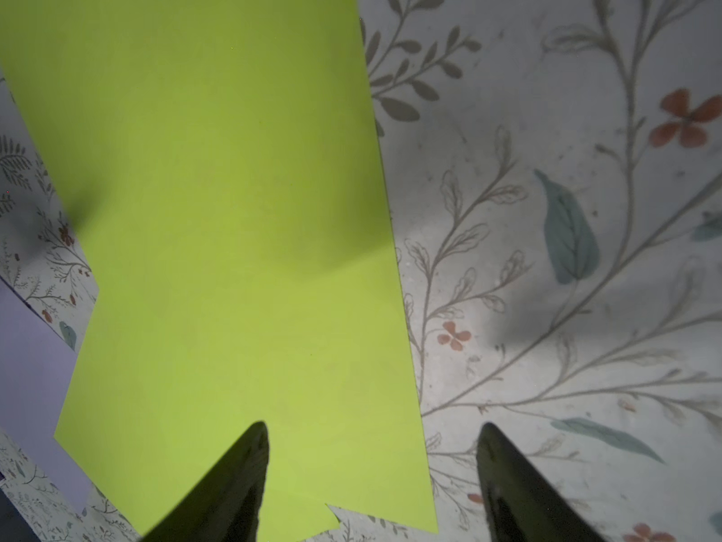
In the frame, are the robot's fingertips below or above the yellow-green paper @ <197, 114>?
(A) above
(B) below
B
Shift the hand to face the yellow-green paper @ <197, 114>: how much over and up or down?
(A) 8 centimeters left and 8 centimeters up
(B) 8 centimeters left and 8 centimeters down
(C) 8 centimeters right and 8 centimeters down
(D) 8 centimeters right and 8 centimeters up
A
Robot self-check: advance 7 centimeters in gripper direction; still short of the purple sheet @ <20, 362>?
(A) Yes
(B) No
A
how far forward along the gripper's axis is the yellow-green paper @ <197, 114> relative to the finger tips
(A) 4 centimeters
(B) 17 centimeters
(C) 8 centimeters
C
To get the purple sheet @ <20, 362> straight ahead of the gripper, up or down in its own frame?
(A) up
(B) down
B
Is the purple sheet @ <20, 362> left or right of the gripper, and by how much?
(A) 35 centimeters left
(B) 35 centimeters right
A
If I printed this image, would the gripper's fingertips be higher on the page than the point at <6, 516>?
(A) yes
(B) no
A
